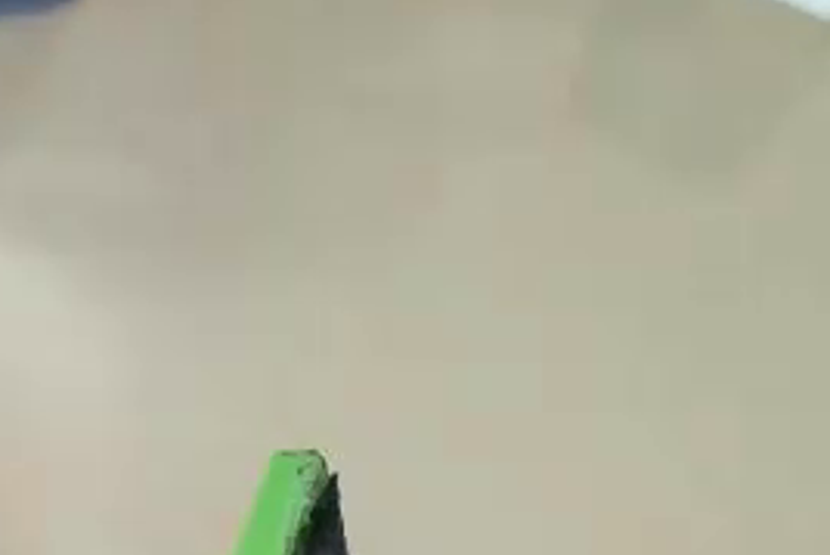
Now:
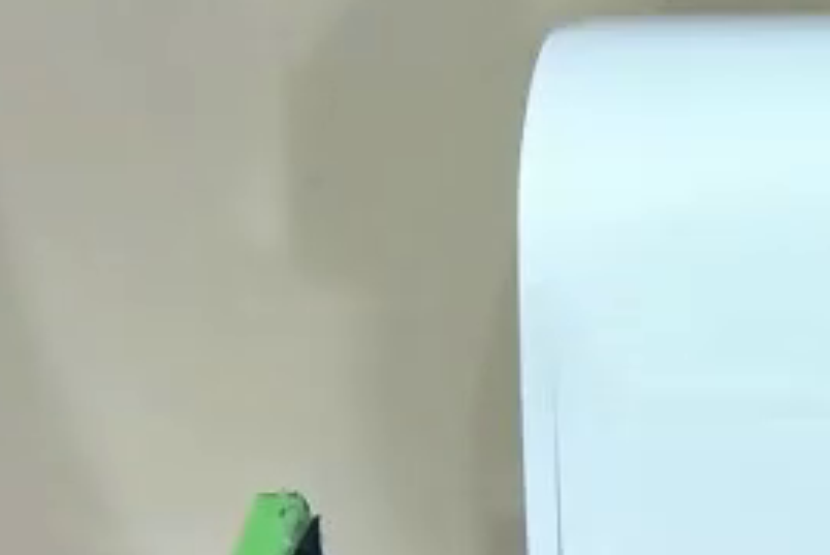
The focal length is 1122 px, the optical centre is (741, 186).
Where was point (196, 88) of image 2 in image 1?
out of view
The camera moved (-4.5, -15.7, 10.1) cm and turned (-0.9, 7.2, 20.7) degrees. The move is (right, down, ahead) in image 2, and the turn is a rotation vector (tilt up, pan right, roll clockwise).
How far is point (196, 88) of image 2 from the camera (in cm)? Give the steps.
In image 1: out of view, so can't triangulate
Depth by eye ≈ 16.3 cm
